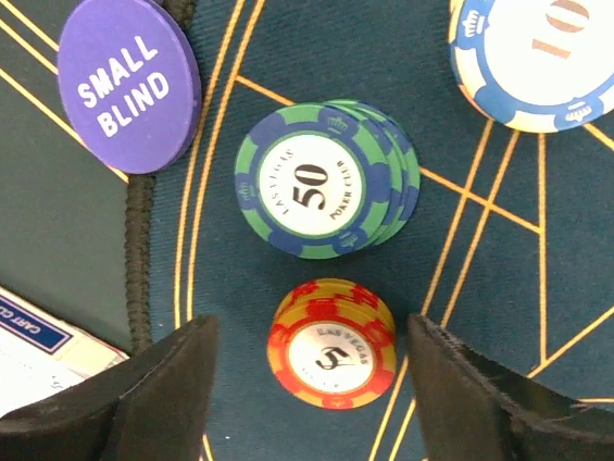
Which way should the blue-white chip at x=554, y=57 slide to get farther from the centre of the photo, left or right? right
If the gripper moved left, as seen from its wrist camera, would that carry it toward the blue-white chip at x=554, y=57? no
